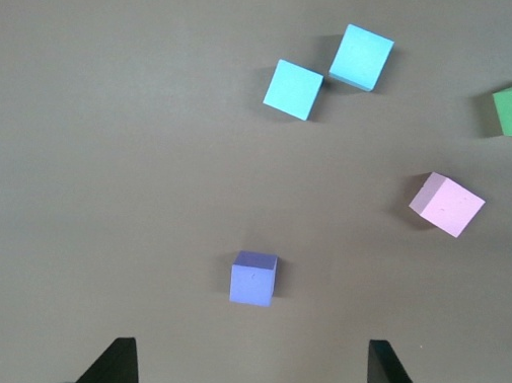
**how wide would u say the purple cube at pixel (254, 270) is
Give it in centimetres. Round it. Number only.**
6

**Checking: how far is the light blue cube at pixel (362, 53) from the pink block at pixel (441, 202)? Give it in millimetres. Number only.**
216

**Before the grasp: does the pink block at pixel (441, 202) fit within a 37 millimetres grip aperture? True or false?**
false

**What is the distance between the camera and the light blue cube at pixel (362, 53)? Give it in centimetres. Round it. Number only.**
49

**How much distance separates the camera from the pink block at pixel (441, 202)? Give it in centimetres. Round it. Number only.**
51

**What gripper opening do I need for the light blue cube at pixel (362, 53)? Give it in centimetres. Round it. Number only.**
6

